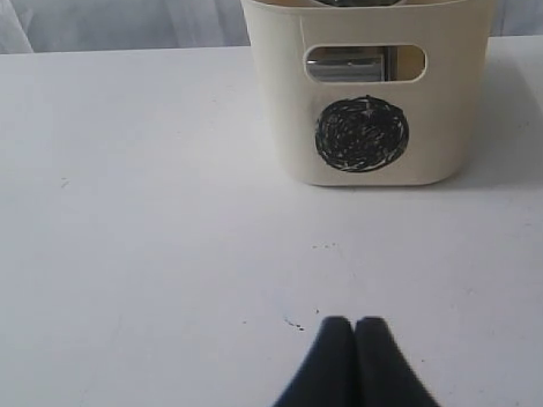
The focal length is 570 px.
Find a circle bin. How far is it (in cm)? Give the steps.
Position in the image: (398, 131)
Endpoints: (257, 70), (482, 70)
Apparent size = 482 − 257 = 225 px
Actual size ≈ 15.7 cm
Distance = focal length × actual size ÷ apparent size = 570 × 15.7 ÷ 225 = 39.8 cm
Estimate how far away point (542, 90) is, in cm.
56.9
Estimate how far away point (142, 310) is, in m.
0.34
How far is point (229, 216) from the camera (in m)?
0.42
